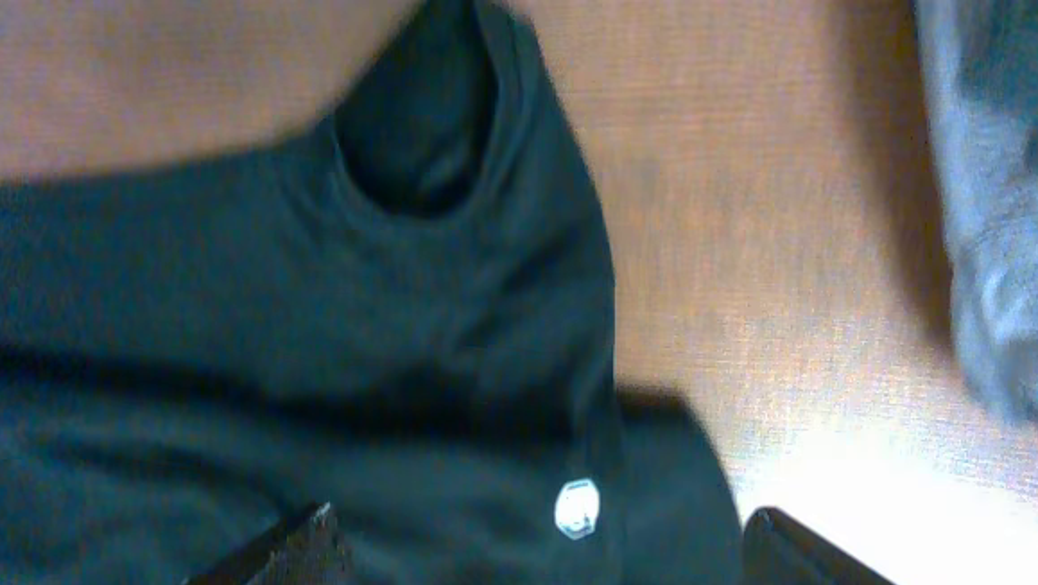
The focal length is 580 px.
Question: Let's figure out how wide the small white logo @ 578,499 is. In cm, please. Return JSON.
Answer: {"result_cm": 2.2}

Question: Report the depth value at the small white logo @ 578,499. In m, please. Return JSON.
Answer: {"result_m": 0.285}

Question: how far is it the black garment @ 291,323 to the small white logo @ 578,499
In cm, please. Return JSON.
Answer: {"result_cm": 17.9}

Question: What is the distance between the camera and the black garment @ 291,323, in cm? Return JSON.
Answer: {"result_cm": 31.6}

